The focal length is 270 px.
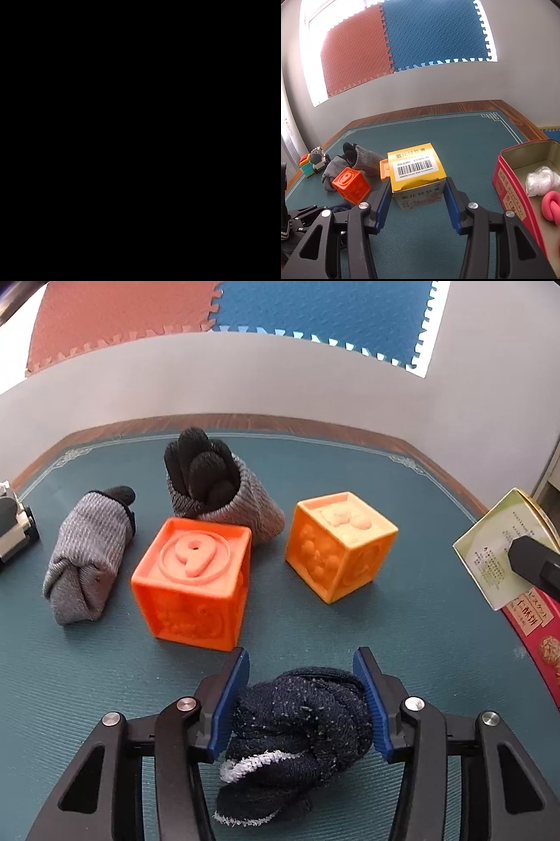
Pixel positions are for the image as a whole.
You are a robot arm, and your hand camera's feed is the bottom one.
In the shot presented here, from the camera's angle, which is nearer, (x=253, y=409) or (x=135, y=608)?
(x=135, y=608)

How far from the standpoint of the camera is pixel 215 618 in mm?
124

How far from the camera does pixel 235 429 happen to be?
460mm

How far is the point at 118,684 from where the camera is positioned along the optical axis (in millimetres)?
120

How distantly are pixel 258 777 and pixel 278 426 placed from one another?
23.12 inches

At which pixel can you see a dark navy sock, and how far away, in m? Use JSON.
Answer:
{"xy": [296, 720], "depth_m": 0.074}

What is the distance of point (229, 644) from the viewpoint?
0.141 m

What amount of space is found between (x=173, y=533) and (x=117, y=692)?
0.098 m

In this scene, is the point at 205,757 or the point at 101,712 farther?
the point at 101,712

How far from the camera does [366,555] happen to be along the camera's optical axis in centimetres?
16.6

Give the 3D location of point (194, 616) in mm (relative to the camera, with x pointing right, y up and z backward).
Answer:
(-43, -27, -126)

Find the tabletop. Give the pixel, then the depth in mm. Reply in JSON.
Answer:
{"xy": [405, 626], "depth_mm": 177}

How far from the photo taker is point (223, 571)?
126 millimetres

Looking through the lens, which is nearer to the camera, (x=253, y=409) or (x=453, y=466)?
(x=253, y=409)

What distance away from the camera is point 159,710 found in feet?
0.379

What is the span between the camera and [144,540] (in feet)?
0.688

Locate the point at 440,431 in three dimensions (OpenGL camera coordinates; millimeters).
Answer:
(508, 439, -678)

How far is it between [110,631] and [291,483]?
25.1cm

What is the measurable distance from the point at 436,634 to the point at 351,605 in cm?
7.4
